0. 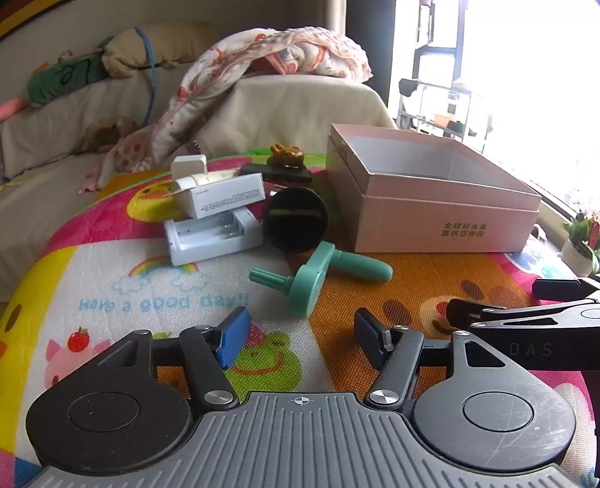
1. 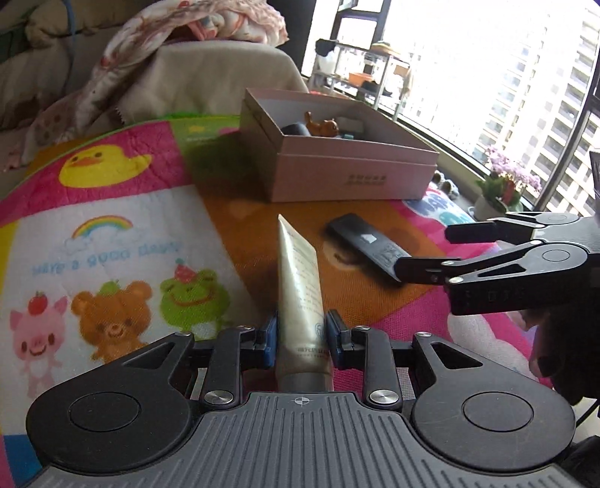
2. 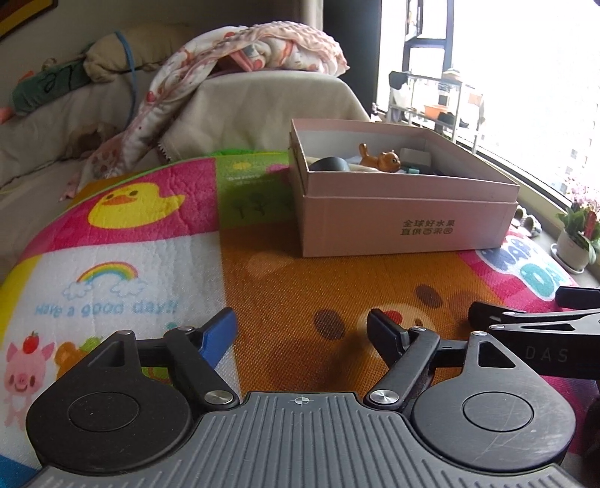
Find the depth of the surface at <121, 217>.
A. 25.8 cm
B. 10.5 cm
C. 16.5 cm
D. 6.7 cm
A.
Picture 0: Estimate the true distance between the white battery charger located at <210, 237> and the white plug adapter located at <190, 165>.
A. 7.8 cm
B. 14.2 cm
B.
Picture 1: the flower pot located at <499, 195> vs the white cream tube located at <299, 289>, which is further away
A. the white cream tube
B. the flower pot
B.
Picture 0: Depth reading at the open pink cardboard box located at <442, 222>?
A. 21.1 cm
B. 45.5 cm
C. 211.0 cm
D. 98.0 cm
A.
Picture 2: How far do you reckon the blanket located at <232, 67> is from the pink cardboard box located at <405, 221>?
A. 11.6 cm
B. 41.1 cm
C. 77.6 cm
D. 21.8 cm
B.
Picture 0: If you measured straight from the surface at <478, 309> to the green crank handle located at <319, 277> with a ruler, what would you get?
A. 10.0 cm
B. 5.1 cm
A.
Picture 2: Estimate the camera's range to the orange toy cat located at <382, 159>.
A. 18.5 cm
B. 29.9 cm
B.
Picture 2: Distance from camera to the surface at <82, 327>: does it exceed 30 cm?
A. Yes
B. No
B.
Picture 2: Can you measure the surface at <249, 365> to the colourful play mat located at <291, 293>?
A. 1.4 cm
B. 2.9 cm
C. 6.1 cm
C.
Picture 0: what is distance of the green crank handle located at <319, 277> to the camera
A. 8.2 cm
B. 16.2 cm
B.
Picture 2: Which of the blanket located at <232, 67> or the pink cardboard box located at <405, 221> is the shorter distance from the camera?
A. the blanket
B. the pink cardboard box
B.
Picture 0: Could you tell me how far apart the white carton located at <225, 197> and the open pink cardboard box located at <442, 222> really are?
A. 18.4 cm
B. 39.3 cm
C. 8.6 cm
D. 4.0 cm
A.
